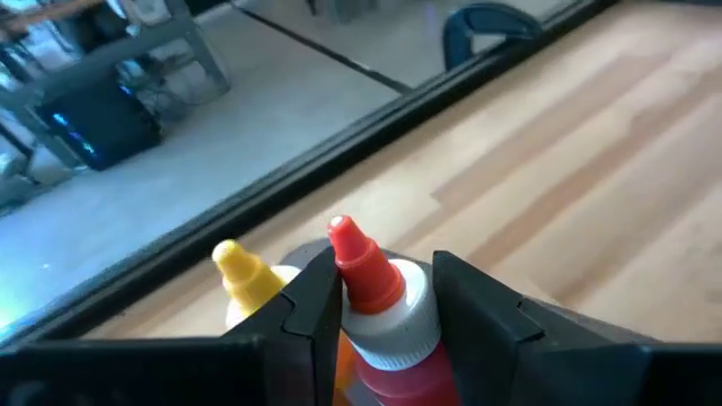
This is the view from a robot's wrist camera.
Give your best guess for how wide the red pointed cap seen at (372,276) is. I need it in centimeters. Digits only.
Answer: 1.1
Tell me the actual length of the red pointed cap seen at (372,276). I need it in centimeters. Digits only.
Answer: 2.4
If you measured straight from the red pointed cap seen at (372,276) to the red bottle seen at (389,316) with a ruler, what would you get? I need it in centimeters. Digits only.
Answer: 1.1
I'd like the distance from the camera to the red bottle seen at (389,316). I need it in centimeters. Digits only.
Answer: 8.9
